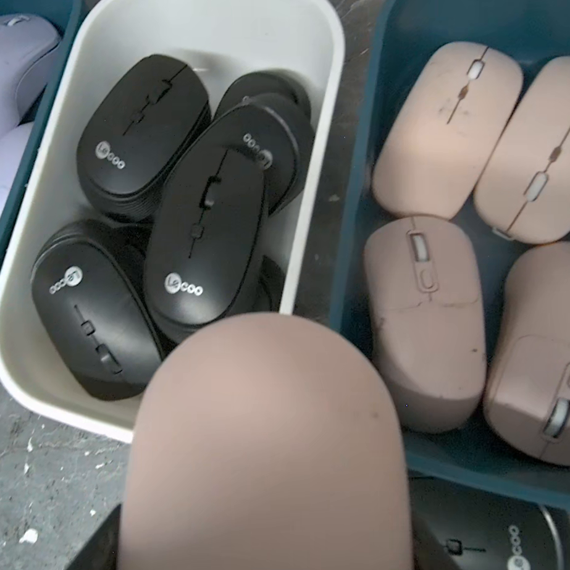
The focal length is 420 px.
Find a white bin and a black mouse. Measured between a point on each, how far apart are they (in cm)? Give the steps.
White bin: pixel (238, 24), depth ~ 25.9 cm
Black mouse: pixel (152, 114), depth ~ 23.9 cm
Offset in the image plane ~ 7.8 cm
Depth offset = 25.9 - 23.9 = 2.0 cm
Straight-line distance = sqrt(offset in the image plane**2 + depth offset**2) = sqrt(7.8**2 + 2.0**2) = 8.1 cm
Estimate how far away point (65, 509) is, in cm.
26.5
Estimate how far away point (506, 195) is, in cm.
23.0
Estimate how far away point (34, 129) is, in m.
0.243
